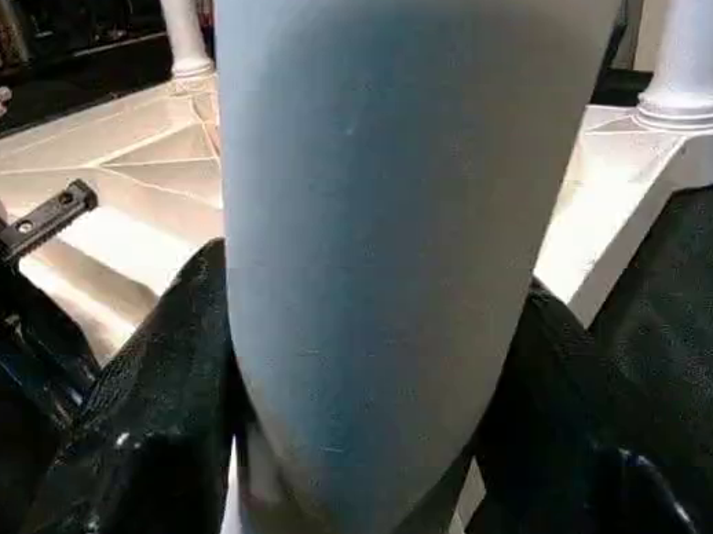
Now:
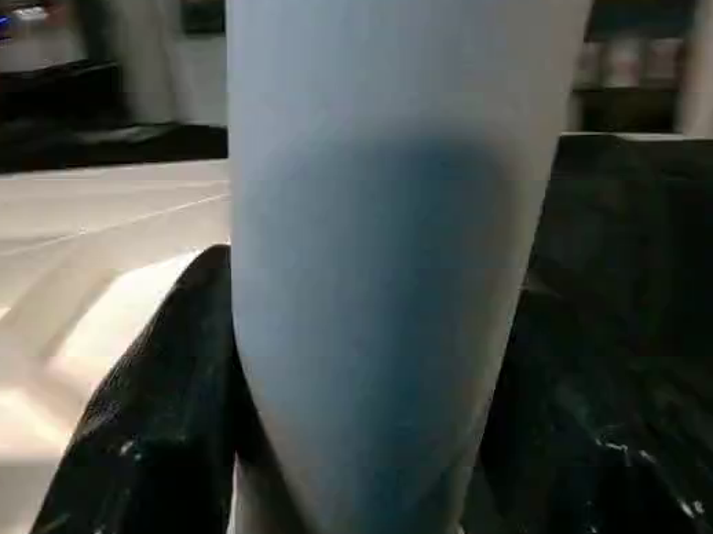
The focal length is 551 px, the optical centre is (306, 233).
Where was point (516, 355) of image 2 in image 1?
on the gripper
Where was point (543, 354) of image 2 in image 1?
on the gripper
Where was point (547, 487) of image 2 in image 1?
on the gripper
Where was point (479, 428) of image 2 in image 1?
on the gripper
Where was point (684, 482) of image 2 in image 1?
on the gripper
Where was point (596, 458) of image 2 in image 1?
on the gripper
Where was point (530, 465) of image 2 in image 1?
on the gripper
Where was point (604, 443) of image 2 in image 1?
on the gripper
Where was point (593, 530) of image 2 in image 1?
on the gripper
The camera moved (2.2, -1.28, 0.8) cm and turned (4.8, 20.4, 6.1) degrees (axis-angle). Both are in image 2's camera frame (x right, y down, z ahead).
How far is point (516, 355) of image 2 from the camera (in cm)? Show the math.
Match in image 1: it moves with the camera, so can't triangulate
Estimated depth ≈ 6.8 cm
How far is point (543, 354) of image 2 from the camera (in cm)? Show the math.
Match in image 1: it moves with the camera, so can't triangulate
Estimated depth ≈ 6.5 cm
